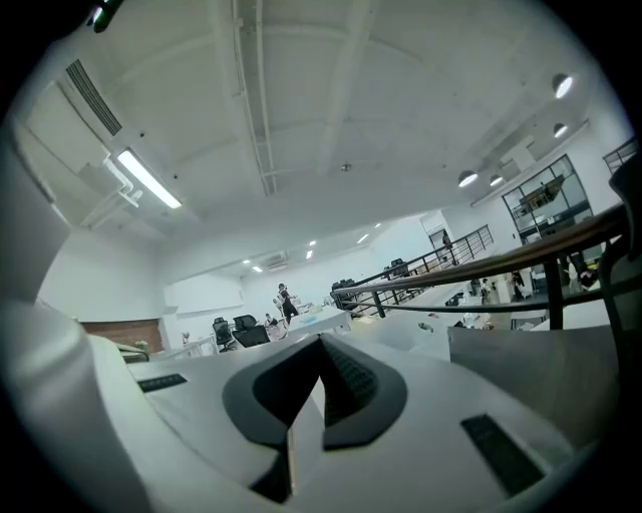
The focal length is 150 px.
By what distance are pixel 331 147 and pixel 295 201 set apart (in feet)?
4.115

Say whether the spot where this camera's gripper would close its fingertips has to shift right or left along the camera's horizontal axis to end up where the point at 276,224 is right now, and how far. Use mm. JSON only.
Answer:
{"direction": "left", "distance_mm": 898}

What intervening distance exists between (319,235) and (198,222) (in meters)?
2.588

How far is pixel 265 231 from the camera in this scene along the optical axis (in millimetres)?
2814

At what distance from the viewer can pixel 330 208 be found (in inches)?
121.19

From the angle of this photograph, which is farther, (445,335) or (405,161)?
(405,161)

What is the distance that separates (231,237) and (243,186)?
1.008m

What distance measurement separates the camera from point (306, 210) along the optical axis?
299.5 cm

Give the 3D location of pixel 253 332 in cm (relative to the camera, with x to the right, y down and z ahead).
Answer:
(-87.3, 97.5, 169.2)

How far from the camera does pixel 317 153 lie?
8.136ft

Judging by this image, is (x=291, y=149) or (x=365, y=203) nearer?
(x=291, y=149)

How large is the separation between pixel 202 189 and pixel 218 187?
0.291 meters

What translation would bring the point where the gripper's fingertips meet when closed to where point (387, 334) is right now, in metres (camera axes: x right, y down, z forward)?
(0.227, 0.215, 0.348)

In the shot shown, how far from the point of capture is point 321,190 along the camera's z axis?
10.075 feet

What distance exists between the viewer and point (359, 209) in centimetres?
317.8

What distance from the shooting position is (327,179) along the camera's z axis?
3.105 meters

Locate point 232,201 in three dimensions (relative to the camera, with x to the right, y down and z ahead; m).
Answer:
(-1.830, -1.078, 2.714)

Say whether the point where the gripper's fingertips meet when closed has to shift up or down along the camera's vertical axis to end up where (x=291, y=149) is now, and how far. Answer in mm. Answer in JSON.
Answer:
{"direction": "up", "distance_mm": 1832}

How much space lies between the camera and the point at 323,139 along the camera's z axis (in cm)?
222.6

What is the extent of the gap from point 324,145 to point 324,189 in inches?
36.15

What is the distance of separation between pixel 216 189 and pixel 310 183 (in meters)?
1.863

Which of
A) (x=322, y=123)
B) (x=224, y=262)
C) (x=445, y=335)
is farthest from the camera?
(x=224, y=262)

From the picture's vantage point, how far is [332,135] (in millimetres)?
2181

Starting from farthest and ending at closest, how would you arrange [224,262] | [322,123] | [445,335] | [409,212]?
[409,212] → [224,262] → [322,123] → [445,335]

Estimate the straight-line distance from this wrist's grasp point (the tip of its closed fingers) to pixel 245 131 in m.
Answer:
2.446

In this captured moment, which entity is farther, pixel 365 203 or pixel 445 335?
pixel 365 203

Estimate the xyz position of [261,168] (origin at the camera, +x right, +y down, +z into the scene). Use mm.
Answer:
(-1041, -1468, 2270)
